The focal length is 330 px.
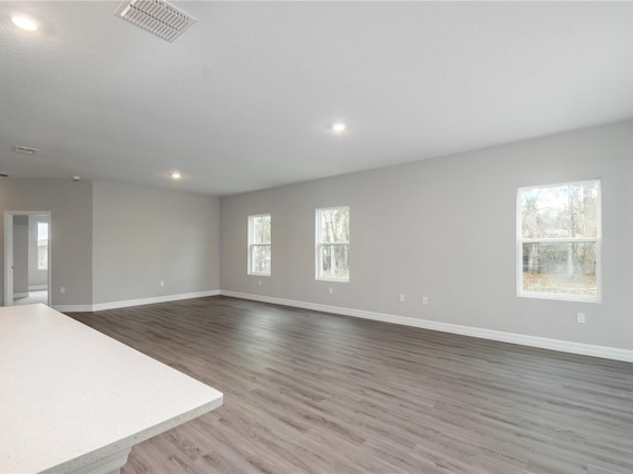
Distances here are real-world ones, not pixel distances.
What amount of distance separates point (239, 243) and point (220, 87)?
19.5 feet

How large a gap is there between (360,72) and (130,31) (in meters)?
1.62

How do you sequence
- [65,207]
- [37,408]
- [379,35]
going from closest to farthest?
[37,408] < [379,35] < [65,207]

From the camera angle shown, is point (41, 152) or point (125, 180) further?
point (125, 180)

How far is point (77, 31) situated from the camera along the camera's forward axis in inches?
87.0

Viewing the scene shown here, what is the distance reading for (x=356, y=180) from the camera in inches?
243

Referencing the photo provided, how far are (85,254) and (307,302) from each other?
4591 mm

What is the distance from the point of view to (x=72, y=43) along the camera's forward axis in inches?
92.0

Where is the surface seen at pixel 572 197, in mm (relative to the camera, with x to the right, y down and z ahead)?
(3192, -492, 4043)

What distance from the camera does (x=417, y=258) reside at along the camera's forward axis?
529cm

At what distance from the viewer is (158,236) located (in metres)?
7.93

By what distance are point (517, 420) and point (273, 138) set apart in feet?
12.4

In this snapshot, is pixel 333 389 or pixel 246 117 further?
pixel 246 117

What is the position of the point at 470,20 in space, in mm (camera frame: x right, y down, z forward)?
(964, -1348, 2042)

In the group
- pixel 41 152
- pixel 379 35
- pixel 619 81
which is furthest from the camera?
pixel 41 152

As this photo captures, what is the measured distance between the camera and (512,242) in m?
4.38

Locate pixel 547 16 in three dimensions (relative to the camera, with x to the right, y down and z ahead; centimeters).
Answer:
(143, -136, 201)

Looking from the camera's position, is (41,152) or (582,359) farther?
(41,152)

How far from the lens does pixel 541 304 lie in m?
4.13

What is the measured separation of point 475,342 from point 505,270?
1043 millimetres

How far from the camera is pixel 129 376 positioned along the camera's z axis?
1125mm

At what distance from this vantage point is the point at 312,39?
2.25m

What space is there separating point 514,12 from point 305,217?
535cm
